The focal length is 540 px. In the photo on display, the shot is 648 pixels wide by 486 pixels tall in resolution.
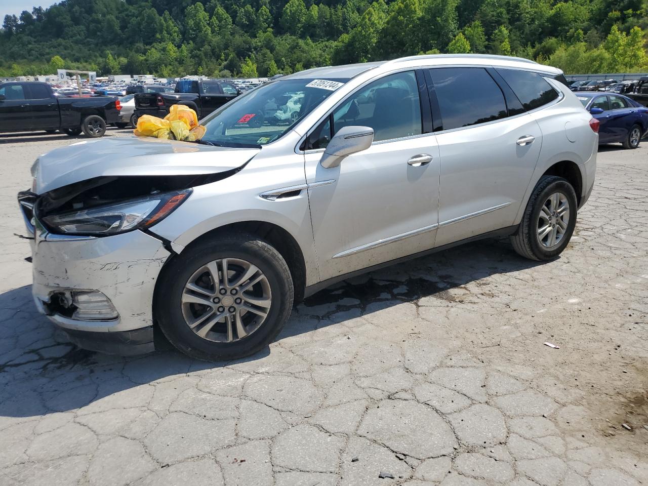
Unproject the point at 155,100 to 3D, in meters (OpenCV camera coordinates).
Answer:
(-5.89, -4.98, 18.77)

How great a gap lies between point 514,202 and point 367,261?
5.02ft

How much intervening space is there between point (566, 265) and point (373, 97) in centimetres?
255

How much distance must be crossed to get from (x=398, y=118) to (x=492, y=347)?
67.5 inches

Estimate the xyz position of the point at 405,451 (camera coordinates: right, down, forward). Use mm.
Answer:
(379, 967, 2488)

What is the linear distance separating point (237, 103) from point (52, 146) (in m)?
13.9

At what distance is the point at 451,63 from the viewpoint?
4.28m

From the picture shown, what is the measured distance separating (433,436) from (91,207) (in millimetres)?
2156

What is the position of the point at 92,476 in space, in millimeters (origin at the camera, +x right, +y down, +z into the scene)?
(-1020, 1029, 2373)

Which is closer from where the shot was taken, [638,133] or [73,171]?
[73,171]

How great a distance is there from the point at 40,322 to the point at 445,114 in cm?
338

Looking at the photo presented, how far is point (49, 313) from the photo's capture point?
10.2ft

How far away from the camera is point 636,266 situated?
491 cm

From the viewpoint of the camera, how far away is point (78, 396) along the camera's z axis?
3.00 meters

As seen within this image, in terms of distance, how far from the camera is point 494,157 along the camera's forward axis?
4242 mm

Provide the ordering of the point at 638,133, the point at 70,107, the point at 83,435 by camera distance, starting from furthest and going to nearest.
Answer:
the point at 70,107, the point at 638,133, the point at 83,435

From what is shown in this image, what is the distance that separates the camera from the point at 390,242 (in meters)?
3.81

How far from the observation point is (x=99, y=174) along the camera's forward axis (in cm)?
294

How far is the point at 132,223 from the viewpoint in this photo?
2891 millimetres

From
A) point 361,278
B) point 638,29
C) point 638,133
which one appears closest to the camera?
point 361,278

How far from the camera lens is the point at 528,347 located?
3473 mm

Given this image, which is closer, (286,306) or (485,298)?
(286,306)

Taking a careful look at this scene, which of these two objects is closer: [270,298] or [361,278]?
[270,298]
